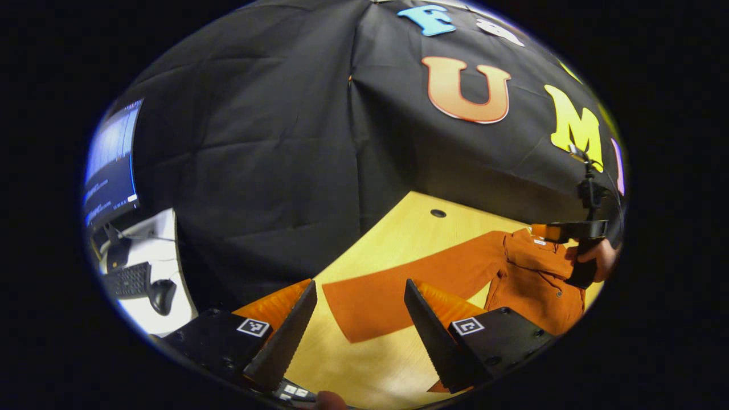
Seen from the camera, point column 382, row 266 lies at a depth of 337mm.
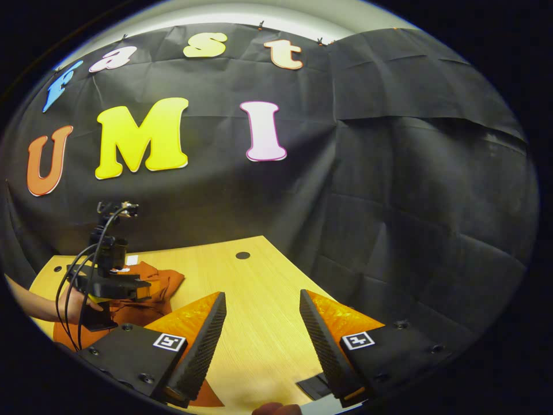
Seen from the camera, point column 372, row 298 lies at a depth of 726mm.
